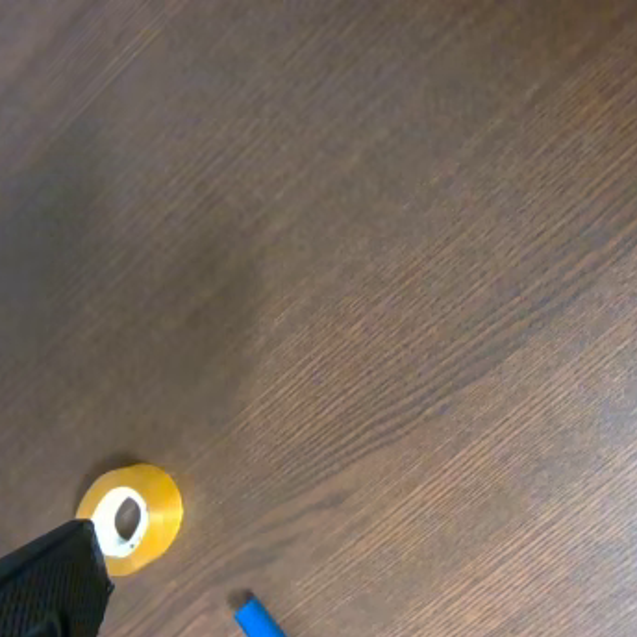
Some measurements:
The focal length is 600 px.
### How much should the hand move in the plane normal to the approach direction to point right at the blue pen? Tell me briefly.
Slide 7.4 centimeters left and 19.5 centimeters down.

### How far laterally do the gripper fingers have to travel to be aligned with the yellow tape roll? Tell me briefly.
Roughly 13.9 centimeters left for the yellow tape roll.

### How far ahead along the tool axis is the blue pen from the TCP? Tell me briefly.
Approx. 14.8 centimeters.

